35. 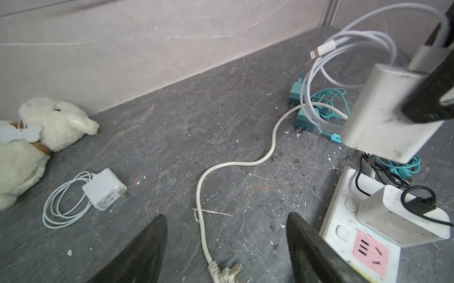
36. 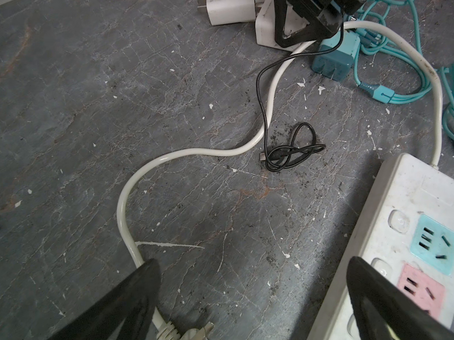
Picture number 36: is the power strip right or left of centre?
right
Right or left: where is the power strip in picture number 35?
right
